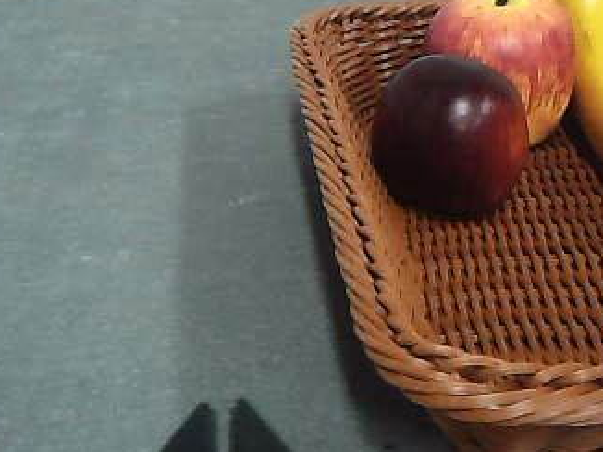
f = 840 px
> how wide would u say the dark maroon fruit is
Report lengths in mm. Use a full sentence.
The breadth of the dark maroon fruit is about 61 millimetres.
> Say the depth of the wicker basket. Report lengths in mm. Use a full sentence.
Along the camera's viewing axis, the wicker basket is 291 millimetres out.
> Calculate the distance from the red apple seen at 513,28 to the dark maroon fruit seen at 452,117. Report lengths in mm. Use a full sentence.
The distance from the red apple seen at 513,28 to the dark maroon fruit seen at 452,117 is 69 millimetres.
